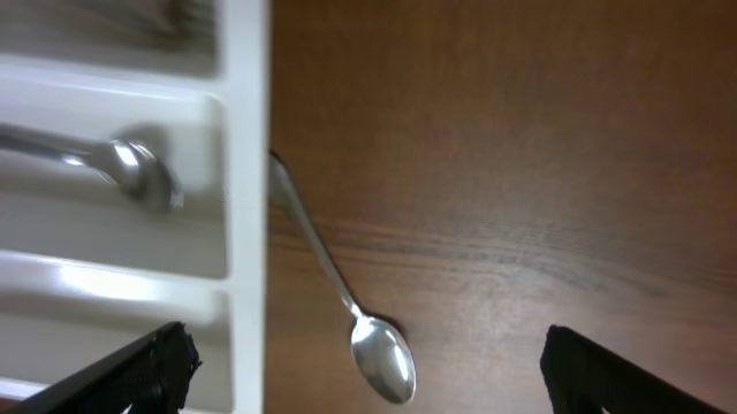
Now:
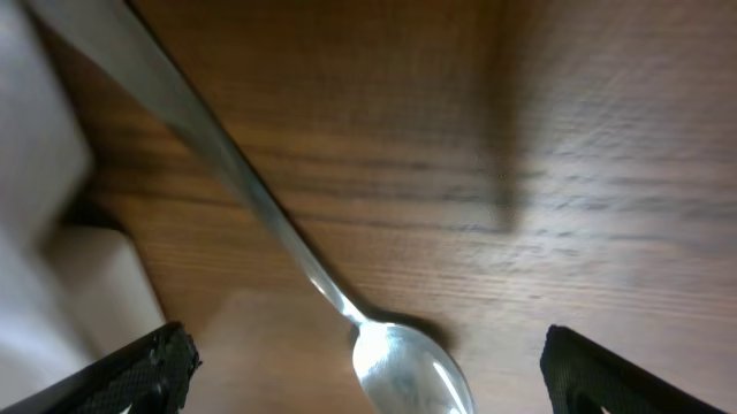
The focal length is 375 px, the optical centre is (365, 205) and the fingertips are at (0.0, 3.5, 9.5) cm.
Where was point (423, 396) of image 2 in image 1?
[389, 372]
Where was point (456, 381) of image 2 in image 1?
[409, 362]
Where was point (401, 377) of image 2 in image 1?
[378, 357]
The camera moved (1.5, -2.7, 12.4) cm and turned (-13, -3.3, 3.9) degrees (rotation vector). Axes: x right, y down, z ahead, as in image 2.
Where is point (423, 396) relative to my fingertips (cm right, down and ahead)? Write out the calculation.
Same point in image 1: (389, 372)
Lens distortion: small
Without the rotation = (389, 372) rotated by (13, 3.3, -3.9) degrees = (416, 276)
Disparity in y = 276 - 396 = -120 px
Pixels from centre = 276 - 205 = 71 px
Depth = (focal length * move down - pixels from centre * move ahead) / disparity = (375 * (-2.7) - 71 * 12.4) / (-120) = (-1012.5 - 880.4) / (-120) = -1892.9 / (-120) = 15.8 cm
Right of the camera = (x - centre x) * depth / focal length = (423 - 365) * 15.8 / 375 = 2.4 cm
Down from the camera = (y - centre y) * depth / focal length = (396 - 205) * 15.8 / 375 = 8.0 cm
From the fingertips = (right, down, depth) - fingertips = (2.4, 8.0, 15.8) - (0.0, 3.5, 9.5) = (2.4, 4.5, 6.3) cm
Between the fingers? no
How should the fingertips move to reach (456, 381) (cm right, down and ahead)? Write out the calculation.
Same point in image 1: (409, 362)
Lens distortion: small
Without the rotation = (409, 362) rotated by (13, 3.3, -3.9) degrees = (435, 266)
Disparity in y = 266 - 381 = -115 px
Pixels from centre = 266 - 205 = 61 px
Depth = (focal length * move down - pixels from centre * move ahead) / disparity = (375 * (-2.7) - 61 * 12.4) / (-115) = (-1012.5 - 756.4) / (-115) = -1768.9 / (-115) = 15.4 cm
Right of the camera = (x - centre x) * depth / focal length = (456 - 365) * 15.4 / 375 = 3.7 cm
Down from the camera = (y - centre y) * depth / focal length = (381 - 205) * 15.4 / 375 = 7.2 cm
From the fingertips = (right, down, depth) - fingertips = (3.7, 7.2, 15.4) - (0.0, 3.5, 9.5) = (3.7, 3.7, 5.9) cm
Between the fingers? no
